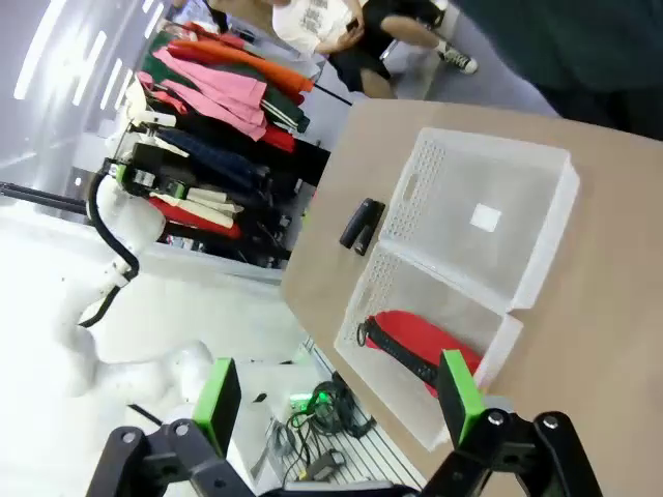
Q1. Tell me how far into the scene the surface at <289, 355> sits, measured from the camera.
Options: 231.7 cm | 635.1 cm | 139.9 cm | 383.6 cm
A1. 231.7 cm

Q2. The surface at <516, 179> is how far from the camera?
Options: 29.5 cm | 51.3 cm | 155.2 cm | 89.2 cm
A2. 51.3 cm

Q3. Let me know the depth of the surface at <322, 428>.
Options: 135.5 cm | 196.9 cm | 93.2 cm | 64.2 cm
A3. 93.2 cm

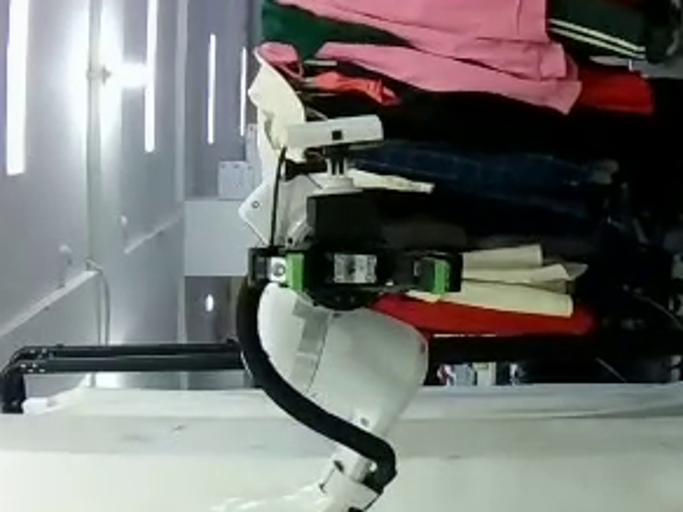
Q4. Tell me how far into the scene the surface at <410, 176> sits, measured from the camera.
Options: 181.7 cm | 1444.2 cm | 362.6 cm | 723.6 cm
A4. 181.7 cm

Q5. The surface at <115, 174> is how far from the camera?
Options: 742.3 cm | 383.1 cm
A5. 383.1 cm

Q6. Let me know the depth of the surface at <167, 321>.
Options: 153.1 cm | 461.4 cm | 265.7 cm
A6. 461.4 cm

